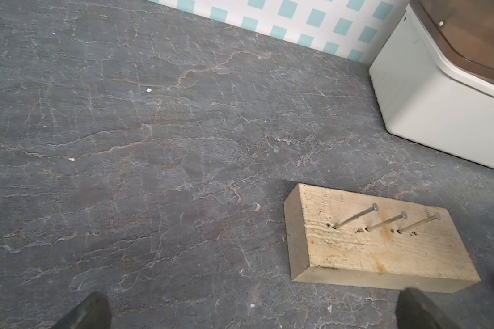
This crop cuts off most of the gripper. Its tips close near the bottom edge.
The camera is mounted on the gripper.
end effector tip to the nail @ (375,208) distance - 22.9 cm.
fingertip approach offset of the wooden block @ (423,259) - 15.8 cm.
